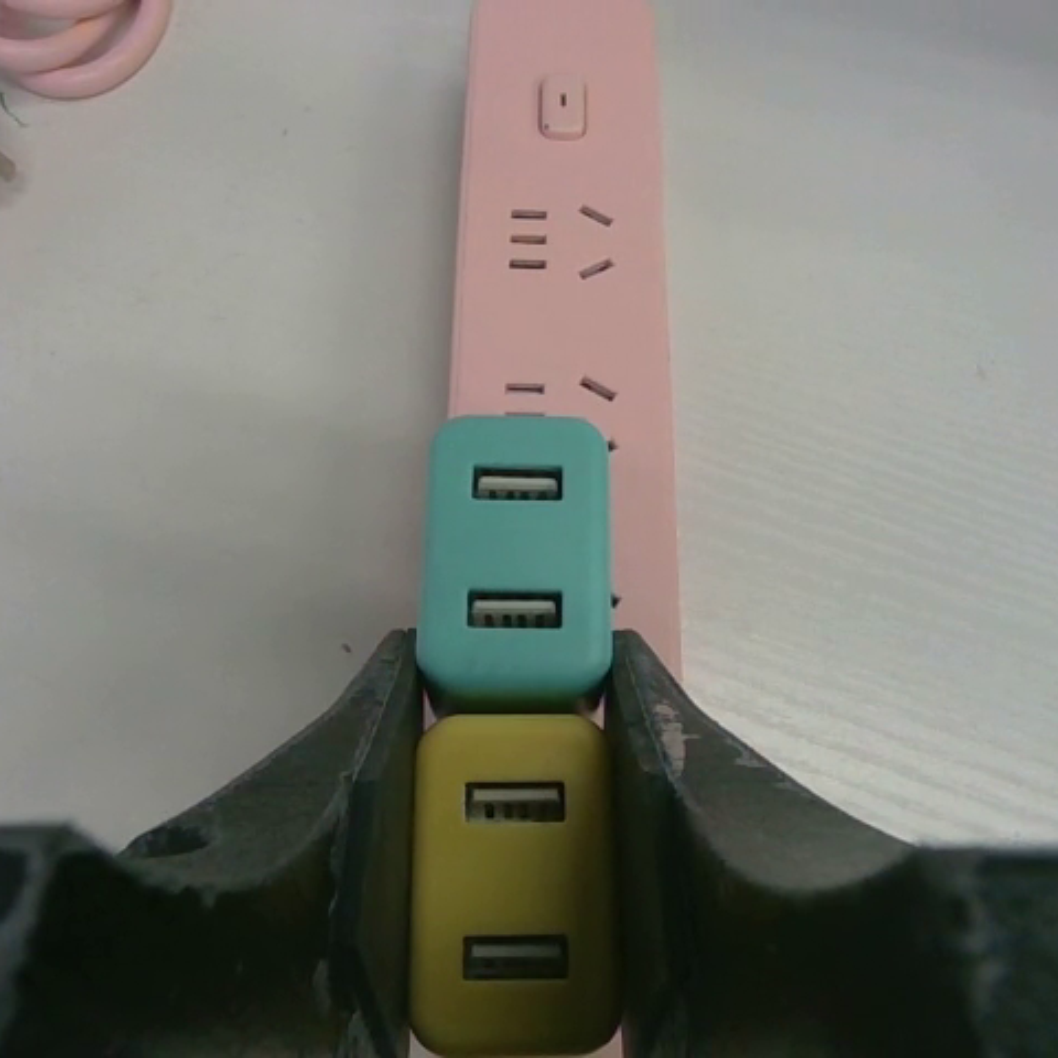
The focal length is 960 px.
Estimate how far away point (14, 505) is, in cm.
20.4
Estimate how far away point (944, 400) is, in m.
0.225
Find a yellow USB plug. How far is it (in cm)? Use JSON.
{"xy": [516, 882], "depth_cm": 11.3}
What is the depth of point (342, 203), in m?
0.237
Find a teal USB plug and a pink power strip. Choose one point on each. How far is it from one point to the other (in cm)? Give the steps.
Teal USB plug: at (516, 560), depth: about 12.6 cm
Pink power strip: at (563, 201), depth: about 20.3 cm
Gap across the image: about 7.5 cm
Depth gap = 20.3 - 12.6 = 7.7 cm
Distance = sqrt(gap across the image^2 + depth gap^2) = sqrt(7.5^2 + 7.7^2) = 10.7 cm
